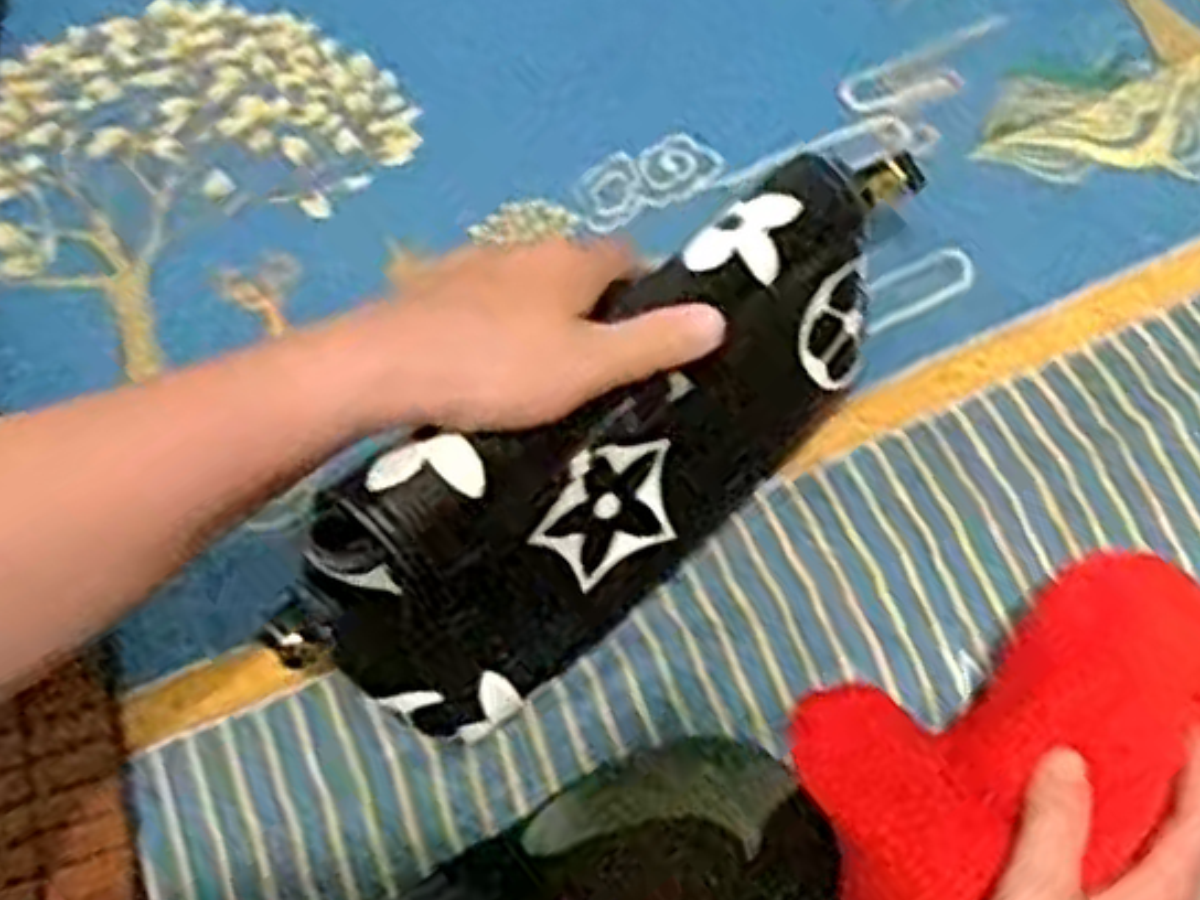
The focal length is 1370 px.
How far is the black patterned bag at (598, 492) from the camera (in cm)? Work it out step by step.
Edge pixels: (266, 643), (921, 178)
True size ≈ 32.7 cm
Size in pixels = sqrt((921 - 266)^2 + (643 - 178)^2) = 803 px
Depth = focal length * true size / size in pixels = 1370 * 32.7 / 803 = 55.8 cm
